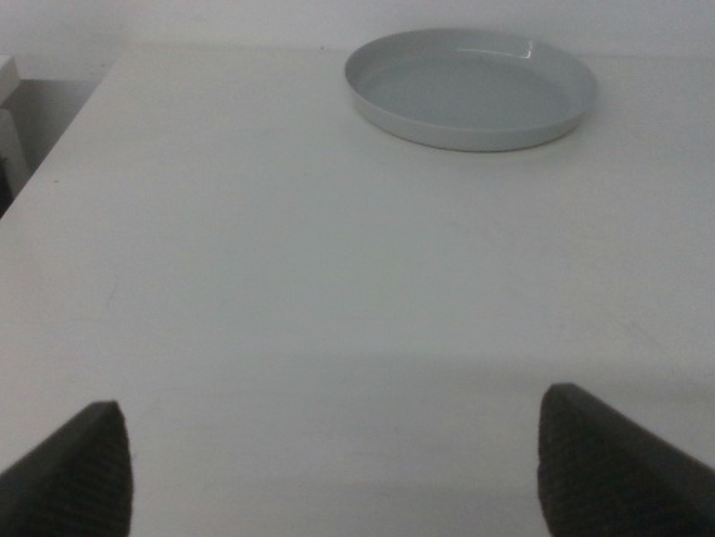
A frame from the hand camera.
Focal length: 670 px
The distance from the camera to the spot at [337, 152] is 46 centimeters.
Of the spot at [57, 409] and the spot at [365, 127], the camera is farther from the spot at [365, 127].
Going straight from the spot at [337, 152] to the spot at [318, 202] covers 6 centimeters.
